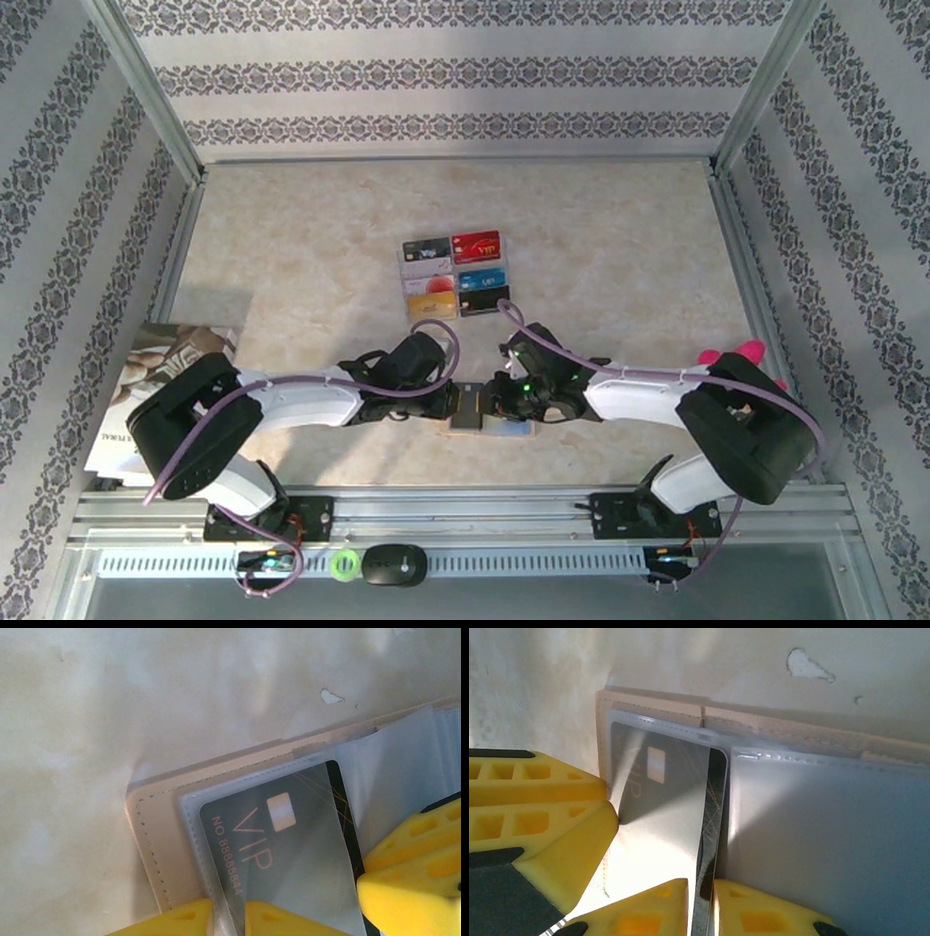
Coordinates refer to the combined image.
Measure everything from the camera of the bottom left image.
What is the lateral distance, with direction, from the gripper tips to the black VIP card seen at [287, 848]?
right 1.9 centimeters
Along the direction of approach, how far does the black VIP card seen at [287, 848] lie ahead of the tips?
1.8 centimeters
